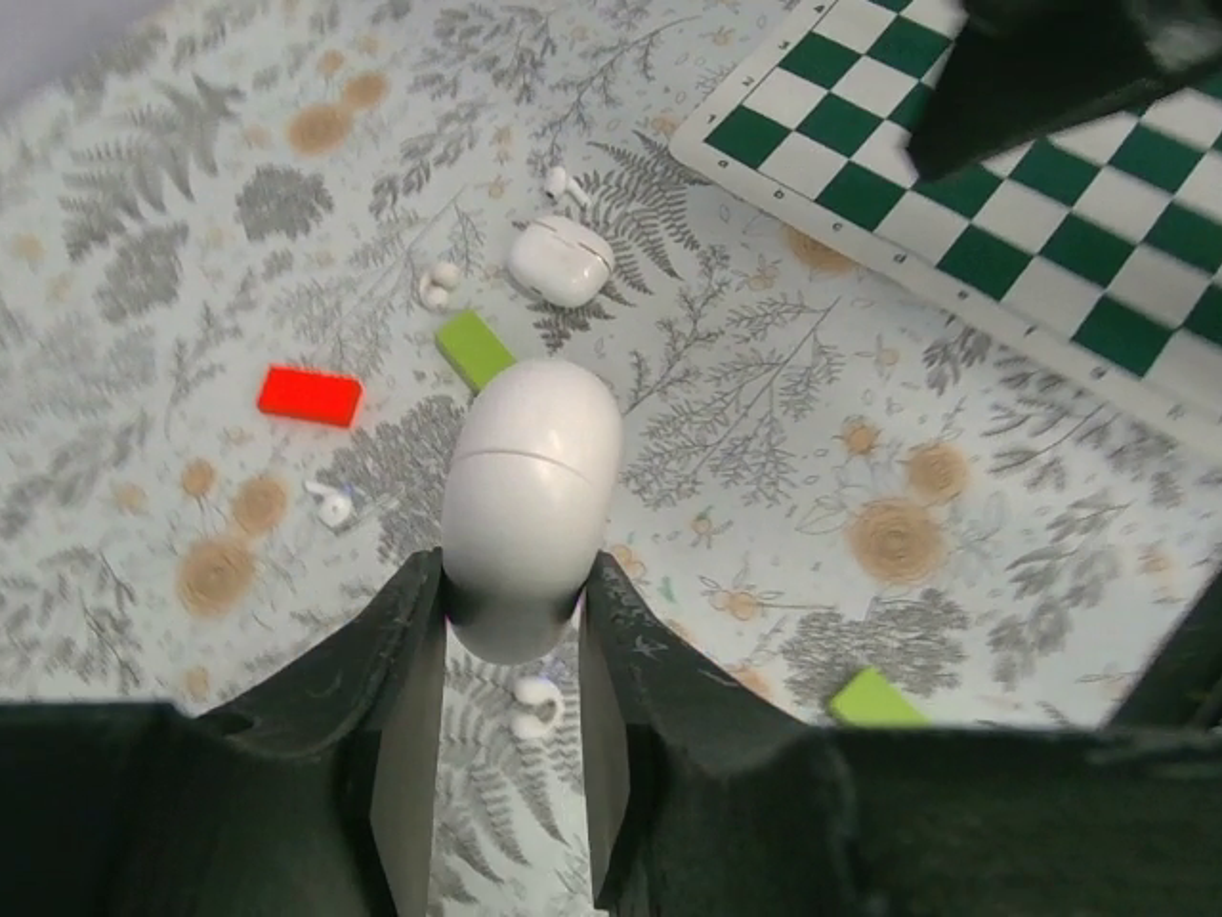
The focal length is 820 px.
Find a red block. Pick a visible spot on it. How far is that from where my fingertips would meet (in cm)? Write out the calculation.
Where the fingertips would meet: pixel (511, 570), depth ≈ 14.9 cm
Red block: pixel (308, 396), depth ≈ 42.6 cm
Ahead = object depth - fingertip depth = 42.6 - 14.9 = 27.7 cm
Right of the fingertips ≈ -10.9 cm
Down from the fingertips ≈ -5.5 cm
Straight-line distance = sqrt(ahead^2 + right^2 + down^2) = sqrt(27.7^2 + (-10.9)^2 + (-5.5)^2) = 30.3 cm
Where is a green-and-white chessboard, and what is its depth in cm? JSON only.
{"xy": [1123, 247], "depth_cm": 42.4}
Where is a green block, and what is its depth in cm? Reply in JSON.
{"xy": [476, 354], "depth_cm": 42.5}
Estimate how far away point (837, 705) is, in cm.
34.2
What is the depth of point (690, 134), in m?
0.481
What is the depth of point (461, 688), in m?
0.373
